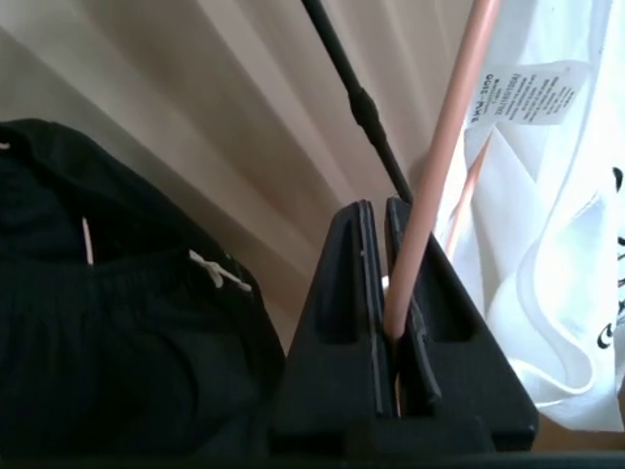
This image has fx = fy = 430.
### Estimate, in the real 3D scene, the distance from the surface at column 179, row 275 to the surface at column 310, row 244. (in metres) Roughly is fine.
Around 0.54 metres.

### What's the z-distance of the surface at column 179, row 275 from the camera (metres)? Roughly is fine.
Somewhere near 0.53 metres.

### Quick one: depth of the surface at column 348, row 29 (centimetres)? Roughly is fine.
I'd say 86 centimetres.

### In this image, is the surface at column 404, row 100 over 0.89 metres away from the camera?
Yes

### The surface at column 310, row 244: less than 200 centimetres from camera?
Yes

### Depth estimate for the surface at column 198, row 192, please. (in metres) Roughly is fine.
0.76 metres or so.

